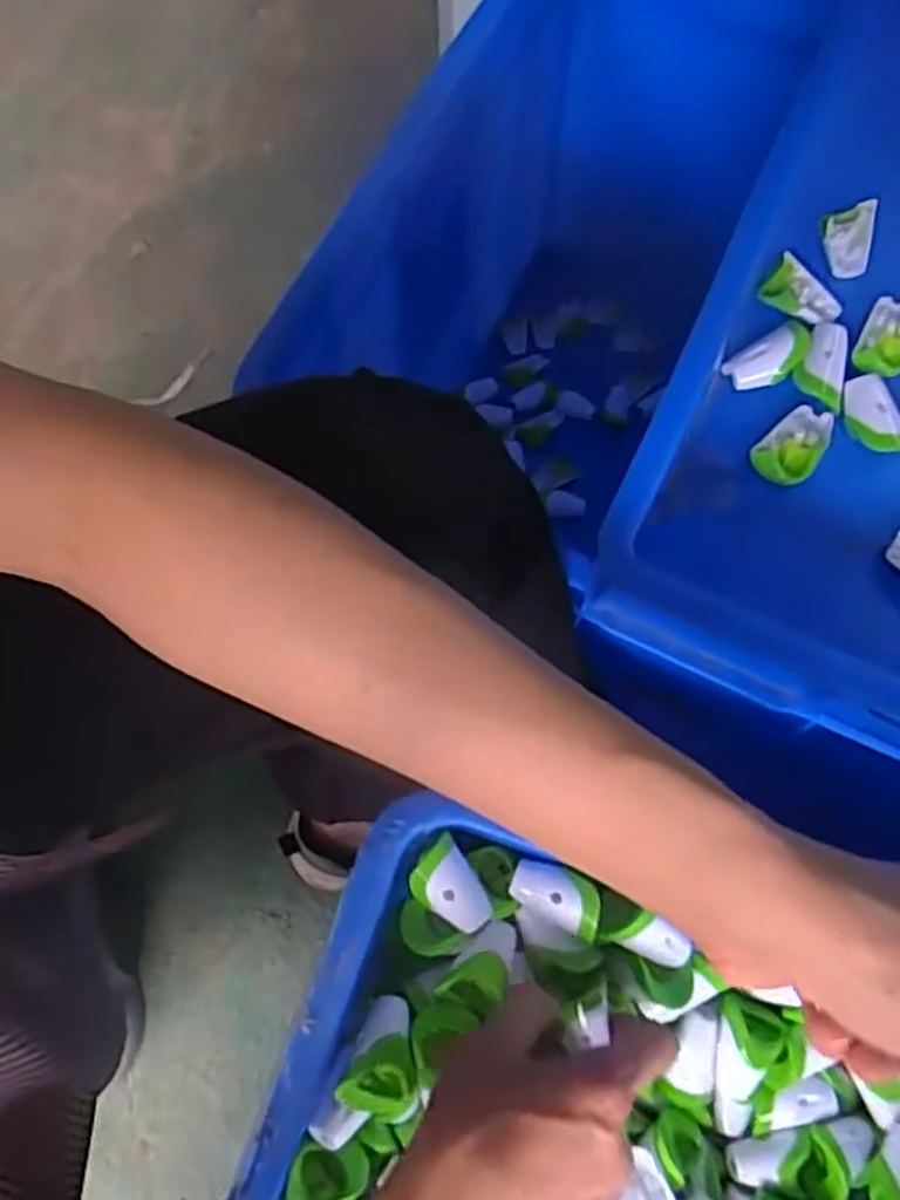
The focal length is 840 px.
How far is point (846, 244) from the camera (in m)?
0.471
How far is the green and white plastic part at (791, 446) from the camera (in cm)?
43.3
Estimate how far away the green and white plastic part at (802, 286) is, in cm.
46.4
